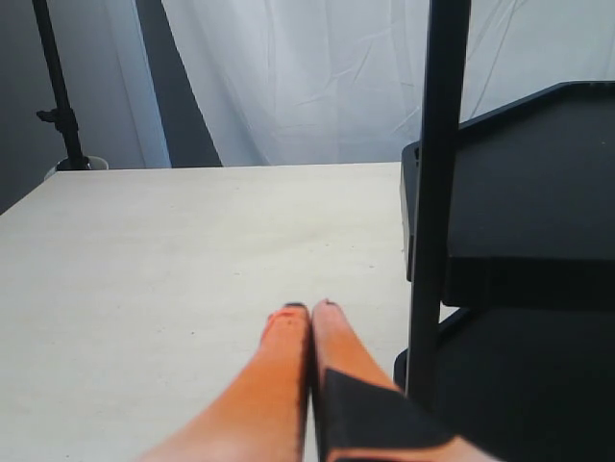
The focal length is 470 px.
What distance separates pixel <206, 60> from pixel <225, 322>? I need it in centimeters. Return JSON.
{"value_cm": 50.4}

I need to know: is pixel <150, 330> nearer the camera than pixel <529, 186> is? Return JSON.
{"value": false}

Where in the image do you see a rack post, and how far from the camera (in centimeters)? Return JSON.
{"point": [437, 193], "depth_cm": 18.9}

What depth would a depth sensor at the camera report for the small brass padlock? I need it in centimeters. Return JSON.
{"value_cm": null}

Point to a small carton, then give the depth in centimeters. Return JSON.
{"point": null, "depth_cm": null}

